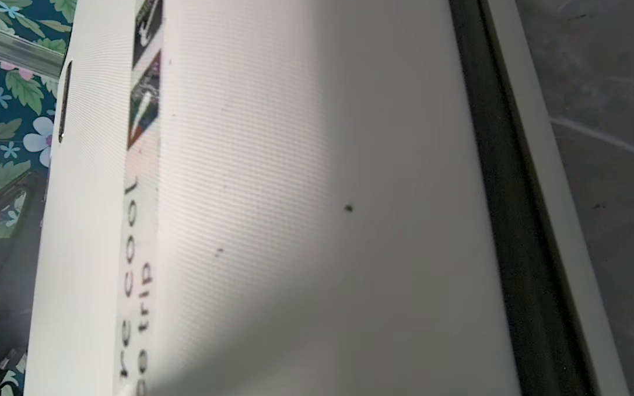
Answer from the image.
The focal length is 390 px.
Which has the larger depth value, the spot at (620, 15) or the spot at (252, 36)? That's the spot at (620, 15).
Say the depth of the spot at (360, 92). Roughly 9.5 centimetres.
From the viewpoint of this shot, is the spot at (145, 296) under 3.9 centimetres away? no
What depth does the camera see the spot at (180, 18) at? About 10.4 centimetres.
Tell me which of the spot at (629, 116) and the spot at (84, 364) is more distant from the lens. That's the spot at (629, 116).
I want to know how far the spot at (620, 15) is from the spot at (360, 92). Roughly 22.0 centimetres.
